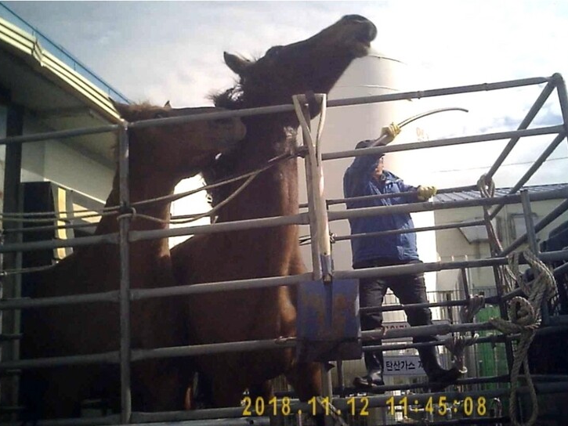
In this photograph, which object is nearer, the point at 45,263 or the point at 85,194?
the point at 45,263

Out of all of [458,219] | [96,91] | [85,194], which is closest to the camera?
[96,91]

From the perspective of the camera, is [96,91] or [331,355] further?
[96,91]

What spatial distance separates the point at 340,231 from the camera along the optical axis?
279 inches

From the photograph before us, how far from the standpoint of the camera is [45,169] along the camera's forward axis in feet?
15.1

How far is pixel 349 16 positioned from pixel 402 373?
2547mm

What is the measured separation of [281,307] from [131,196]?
43.2 inches

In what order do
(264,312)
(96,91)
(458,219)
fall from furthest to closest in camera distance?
1. (458,219)
2. (96,91)
3. (264,312)

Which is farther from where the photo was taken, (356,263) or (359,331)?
(356,263)

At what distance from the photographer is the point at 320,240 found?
96.4 inches

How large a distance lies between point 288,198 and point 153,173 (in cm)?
78

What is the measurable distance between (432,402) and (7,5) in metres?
3.12

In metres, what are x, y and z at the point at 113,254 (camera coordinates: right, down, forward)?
(-1.00, 0.25, 3.51)

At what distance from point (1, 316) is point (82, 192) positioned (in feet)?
5.76

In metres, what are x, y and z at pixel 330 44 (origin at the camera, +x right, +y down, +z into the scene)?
(0.26, -0.94, 3.27)

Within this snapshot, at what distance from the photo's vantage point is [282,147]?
3.40 metres

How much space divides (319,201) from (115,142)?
2.21 meters

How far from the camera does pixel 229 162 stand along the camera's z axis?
3.49 meters

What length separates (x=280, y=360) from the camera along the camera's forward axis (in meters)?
3.01

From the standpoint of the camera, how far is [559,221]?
41.8 feet

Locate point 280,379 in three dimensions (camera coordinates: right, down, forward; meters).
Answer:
(-0.03, 1.38, 4.88)

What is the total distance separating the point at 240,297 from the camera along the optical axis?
120 inches

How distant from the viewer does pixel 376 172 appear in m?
4.24
